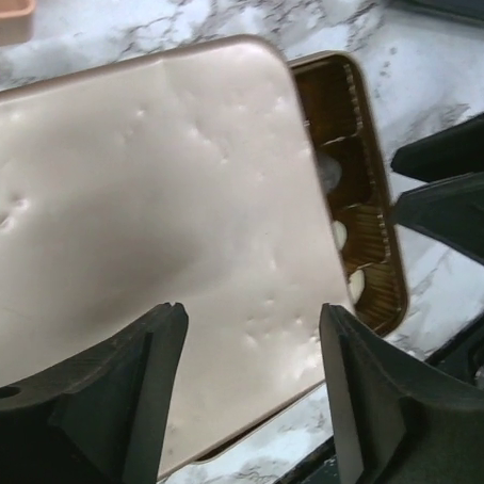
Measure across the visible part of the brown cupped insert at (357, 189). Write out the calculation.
Actual size ≈ 17.6 cm
Opposite edges: (322, 55), (394, 327)
Size in the image = √((394 - 322)² + (327 - 55)²) = 281 px
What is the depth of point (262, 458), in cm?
32.7
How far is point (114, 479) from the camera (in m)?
0.084
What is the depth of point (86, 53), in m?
0.215
